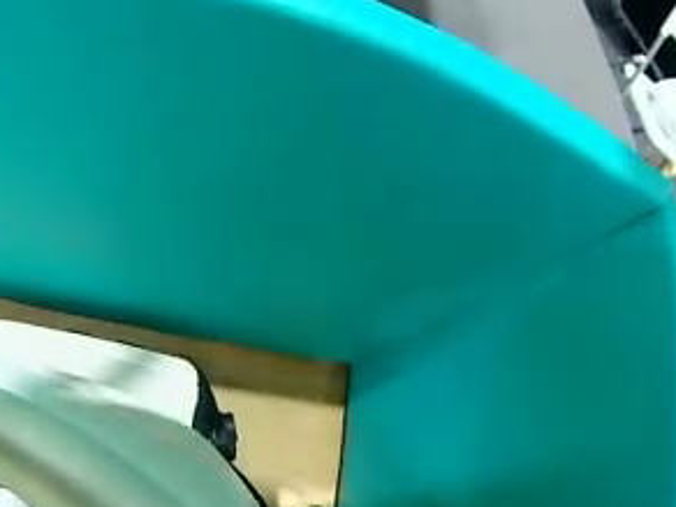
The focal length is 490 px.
Between point (491, 15) and point (647, 147), which is at greater depth? My answer is point (647, 147).
How far from the camera would you say point (369, 72) is? Around 2.4 inches.
Could you check if point (485, 473) is closer to the camera than 2 inches? nope
Is point (549, 496) nearer to the camera than point (410, 447), or the other way round? Point (549, 496) is closer to the camera.
what is distance of point (471, 165) to the camera It's about 3.0 inches away.
